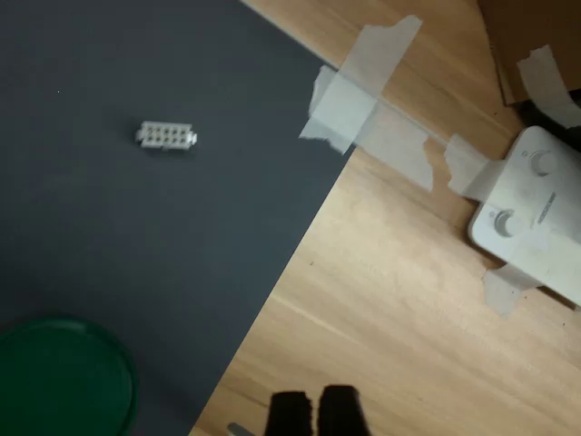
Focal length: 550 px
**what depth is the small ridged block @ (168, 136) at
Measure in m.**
Approx. 0.288 meters.

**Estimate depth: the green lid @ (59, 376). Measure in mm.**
Approx. 304 millimeters.

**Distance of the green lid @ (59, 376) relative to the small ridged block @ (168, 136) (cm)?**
Approx. 14.4 centimeters.

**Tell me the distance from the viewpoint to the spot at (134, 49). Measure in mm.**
Approx. 305 millimeters.

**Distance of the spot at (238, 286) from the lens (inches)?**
Approx. 12.8 inches.

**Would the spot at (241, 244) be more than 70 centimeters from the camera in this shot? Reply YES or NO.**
NO.

